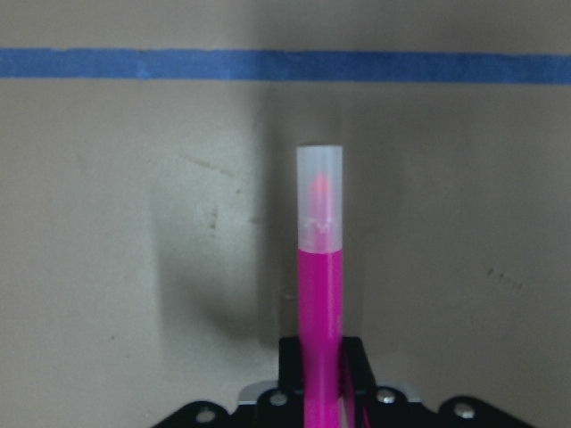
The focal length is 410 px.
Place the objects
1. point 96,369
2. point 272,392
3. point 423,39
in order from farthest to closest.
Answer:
point 96,369, point 423,39, point 272,392

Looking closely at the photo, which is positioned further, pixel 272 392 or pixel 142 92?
pixel 142 92

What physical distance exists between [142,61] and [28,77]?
0.133 feet

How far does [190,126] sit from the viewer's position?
0.15 meters

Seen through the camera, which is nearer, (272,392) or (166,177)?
(272,392)

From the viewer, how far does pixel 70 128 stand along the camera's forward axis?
0.15 metres

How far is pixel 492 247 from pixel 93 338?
157 millimetres

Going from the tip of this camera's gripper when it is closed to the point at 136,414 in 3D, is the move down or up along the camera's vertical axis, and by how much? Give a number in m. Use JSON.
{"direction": "down", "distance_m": 0.021}

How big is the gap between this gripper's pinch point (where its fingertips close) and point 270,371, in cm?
2.0

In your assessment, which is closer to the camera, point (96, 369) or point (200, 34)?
point (200, 34)

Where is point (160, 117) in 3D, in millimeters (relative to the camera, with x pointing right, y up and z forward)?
(-46, 34, 147)

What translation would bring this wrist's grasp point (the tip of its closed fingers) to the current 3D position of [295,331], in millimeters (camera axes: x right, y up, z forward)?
(-9, 12, 1)

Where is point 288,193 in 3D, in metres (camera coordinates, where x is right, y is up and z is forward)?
(0.000, 0.007, 0.153)

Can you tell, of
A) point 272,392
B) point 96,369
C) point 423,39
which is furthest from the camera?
point 96,369

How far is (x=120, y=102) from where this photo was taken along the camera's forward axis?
14.6 centimetres

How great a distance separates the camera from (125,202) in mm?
153

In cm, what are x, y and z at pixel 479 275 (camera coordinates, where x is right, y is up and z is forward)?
(7.1, -2.3, 15.5)

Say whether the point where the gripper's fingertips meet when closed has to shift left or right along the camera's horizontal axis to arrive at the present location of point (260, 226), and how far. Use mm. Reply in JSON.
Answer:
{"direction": "left", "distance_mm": 22}

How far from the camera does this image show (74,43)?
0.468ft

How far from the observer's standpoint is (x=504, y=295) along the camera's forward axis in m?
0.16

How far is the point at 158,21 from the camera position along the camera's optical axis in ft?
0.46

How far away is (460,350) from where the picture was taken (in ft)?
0.52

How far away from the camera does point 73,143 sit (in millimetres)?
149

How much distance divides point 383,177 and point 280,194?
3.8 cm

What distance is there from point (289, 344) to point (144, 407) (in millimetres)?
66

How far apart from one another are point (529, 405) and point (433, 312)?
57mm

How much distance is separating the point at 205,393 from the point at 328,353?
5.5 cm
